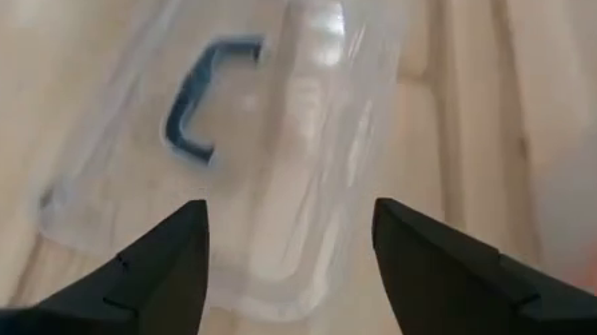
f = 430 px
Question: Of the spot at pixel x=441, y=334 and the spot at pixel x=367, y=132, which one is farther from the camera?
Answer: the spot at pixel x=367, y=132

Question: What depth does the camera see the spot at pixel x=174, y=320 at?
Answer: 2.9 inches

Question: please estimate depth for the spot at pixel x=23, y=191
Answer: 10.3 inches

